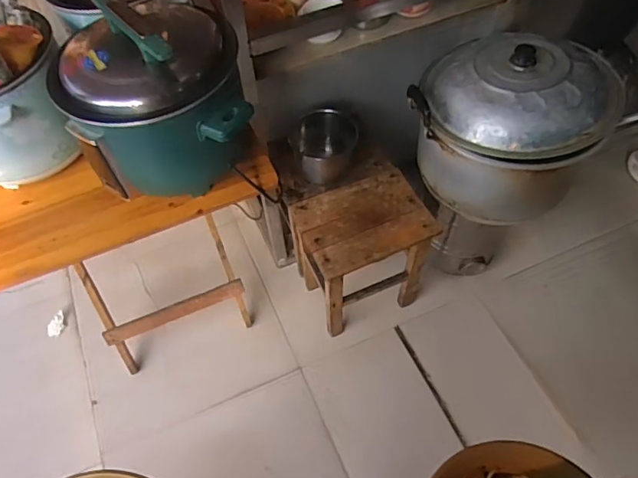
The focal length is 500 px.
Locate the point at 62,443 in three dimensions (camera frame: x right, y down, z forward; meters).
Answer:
(-0.717, 0.572, 1.376)

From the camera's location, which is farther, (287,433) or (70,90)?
(287,433)

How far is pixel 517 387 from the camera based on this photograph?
1.544 m

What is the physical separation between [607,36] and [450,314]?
3.180 feet

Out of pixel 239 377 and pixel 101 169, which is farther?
pixel 239 377

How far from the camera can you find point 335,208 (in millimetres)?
1265

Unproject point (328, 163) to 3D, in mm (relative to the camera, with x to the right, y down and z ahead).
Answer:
(26, -198, 1310)

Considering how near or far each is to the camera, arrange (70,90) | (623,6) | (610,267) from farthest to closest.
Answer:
(610,267), (623,6), (70,90)

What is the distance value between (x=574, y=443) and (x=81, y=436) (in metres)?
1.355

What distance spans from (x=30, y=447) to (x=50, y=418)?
0.296 ft

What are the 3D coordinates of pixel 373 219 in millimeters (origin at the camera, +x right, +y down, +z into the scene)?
(136, -49, 1255)

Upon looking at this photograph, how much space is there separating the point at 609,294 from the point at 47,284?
71.83 inches

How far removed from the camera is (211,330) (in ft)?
4.963

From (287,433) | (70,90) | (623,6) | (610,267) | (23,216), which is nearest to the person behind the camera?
(70,90)

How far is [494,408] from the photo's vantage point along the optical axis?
1581 millimetres

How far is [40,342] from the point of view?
1555mm

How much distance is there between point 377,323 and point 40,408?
3.396 feet

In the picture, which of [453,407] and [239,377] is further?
[453,407]

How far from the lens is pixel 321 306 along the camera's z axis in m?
1.528

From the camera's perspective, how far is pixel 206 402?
1433 millimetres

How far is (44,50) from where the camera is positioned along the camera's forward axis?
916mm

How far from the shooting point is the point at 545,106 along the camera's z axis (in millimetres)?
1028

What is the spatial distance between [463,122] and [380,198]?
29.1 cm
